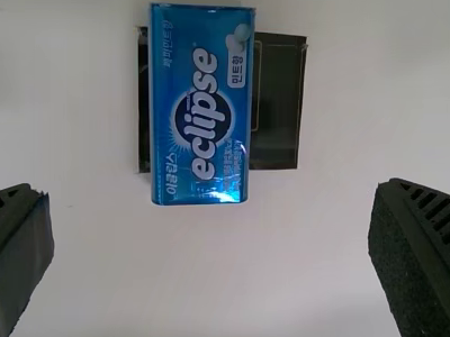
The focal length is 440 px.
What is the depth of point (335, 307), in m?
0.23
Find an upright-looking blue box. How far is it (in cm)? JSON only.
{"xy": [199, 44], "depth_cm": 15.8}
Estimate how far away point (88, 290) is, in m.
0.20
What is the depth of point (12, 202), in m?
0.10
